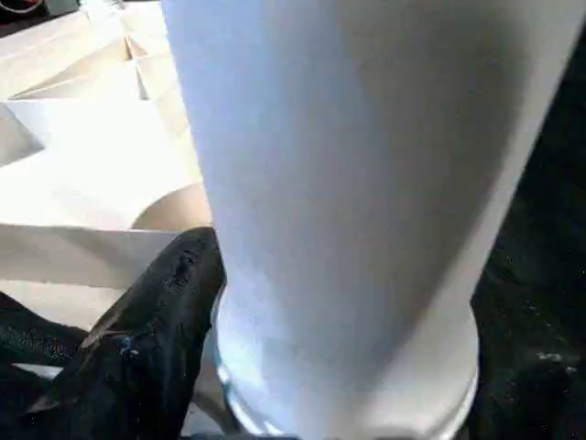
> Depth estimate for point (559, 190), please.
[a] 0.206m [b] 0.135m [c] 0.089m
[a] 0.206m
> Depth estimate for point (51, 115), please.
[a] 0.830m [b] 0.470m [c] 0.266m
[c] 0.266m
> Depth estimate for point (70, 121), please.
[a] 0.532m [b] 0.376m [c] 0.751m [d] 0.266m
[d] 0.266m
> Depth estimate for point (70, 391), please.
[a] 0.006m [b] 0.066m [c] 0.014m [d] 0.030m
[b] 0.066m
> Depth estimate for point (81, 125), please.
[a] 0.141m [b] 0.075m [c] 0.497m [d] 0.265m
[d] 0.265m
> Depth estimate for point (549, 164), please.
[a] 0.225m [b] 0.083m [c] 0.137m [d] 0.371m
[a] 0.225m
